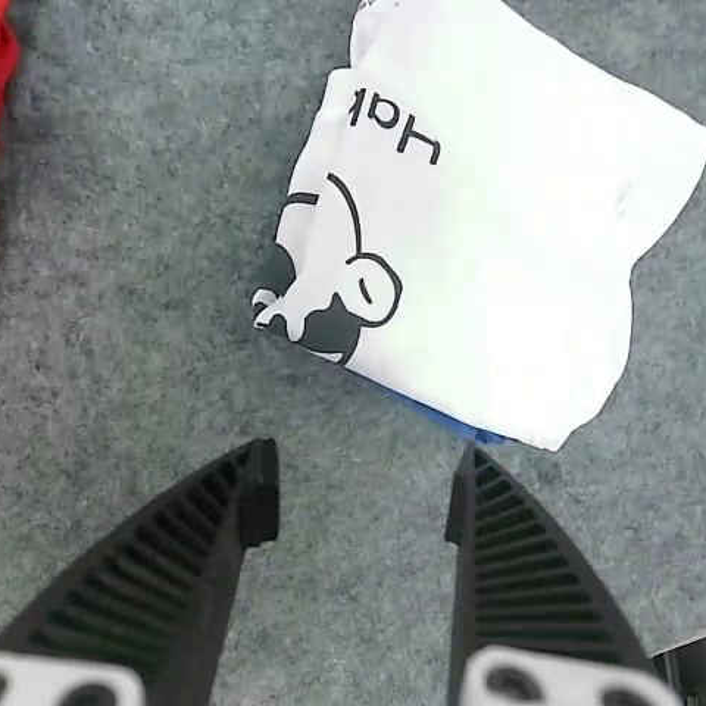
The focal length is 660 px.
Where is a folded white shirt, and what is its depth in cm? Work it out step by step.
Position in the image: (502, 250)
Opposite edges: (406, 400), (549, 38)
Size in pixels = √((549 − 406)² + (400 − 38)²) = 389 px
Actual size ≈ 15.4 cm
Distance from the camera = focal length × actual size ÷ size in pixels = 660 × 15.4 ÷ 389 = 26.1 cm
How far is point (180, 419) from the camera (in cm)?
27.6
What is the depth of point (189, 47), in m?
0.275
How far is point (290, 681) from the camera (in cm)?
28.2
